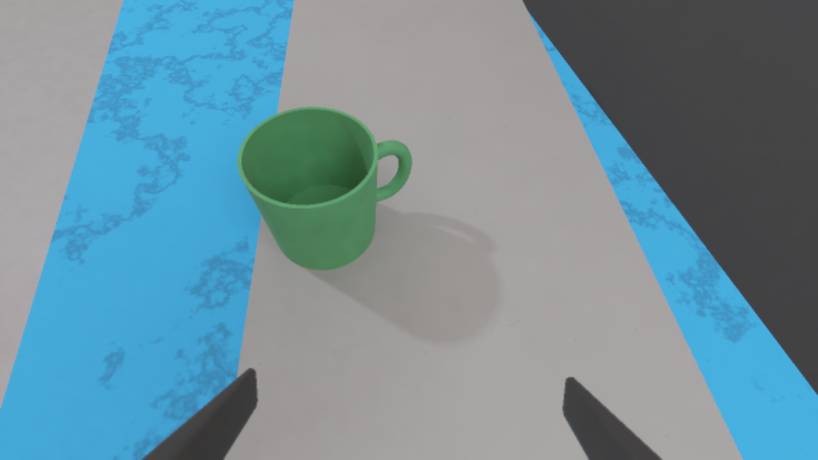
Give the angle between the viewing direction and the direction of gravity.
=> about 32°
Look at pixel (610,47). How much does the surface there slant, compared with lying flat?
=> about 90°
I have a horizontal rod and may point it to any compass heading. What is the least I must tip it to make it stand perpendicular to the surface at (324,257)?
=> about 2°
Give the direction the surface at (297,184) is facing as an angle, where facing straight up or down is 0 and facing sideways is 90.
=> about 87°
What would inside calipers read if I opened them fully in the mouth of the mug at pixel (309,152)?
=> about 7.7 centimeters
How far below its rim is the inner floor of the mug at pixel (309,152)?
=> about 7.5 centimeters
